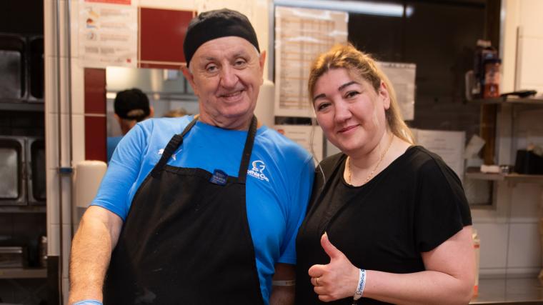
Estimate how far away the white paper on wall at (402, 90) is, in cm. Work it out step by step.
Opposite edges: (405, 63), (405, 120)
Actual size ≈ 33.8 cm
Apparent size = 120 - 63 = 57 px
Focal length ≈ 430 px
Depth = focal length · actual size / apparent size = 430 · 33.8 / 57 = 255.0 cm
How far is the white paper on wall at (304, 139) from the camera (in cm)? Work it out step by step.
Opposite edges: (275, 125), (321, 160)
Actual size ≈ 31.3 cm
Apparent size = √((321 - 275)² + (160 - 125)²) = 58 px
Depth = focal length · actual size / apparent size = 430 · 31.3 / 58 = 232.1 cm
